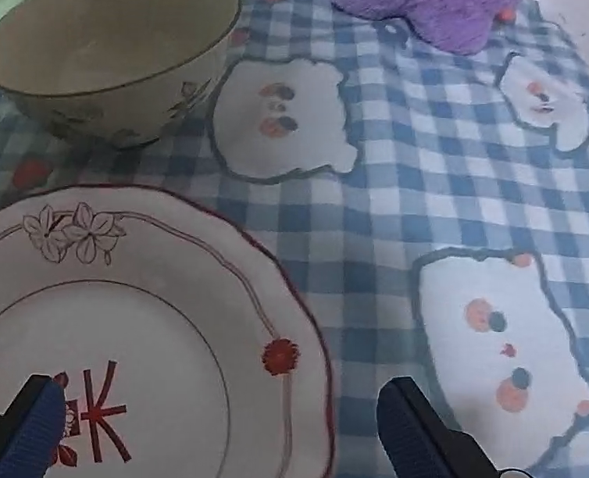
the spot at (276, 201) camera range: 221 mm
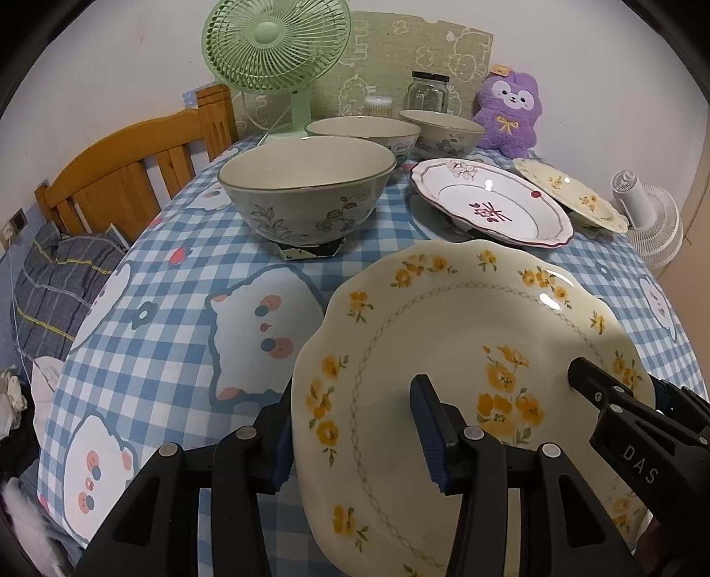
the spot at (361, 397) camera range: 115 mm
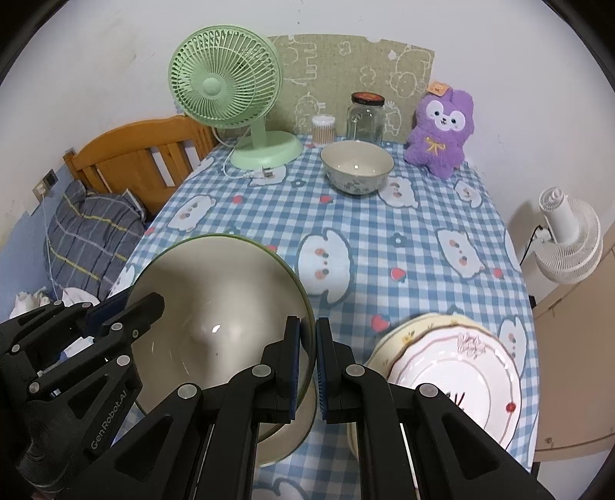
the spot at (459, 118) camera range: 349 mm
